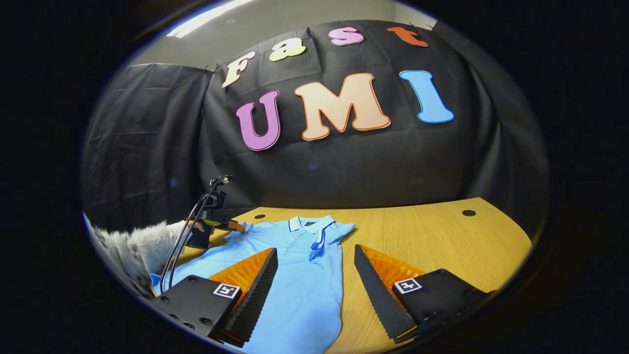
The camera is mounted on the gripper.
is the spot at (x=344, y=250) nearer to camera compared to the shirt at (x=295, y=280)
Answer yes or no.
no
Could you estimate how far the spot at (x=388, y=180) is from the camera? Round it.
57 cm
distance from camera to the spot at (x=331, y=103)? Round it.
58 cm
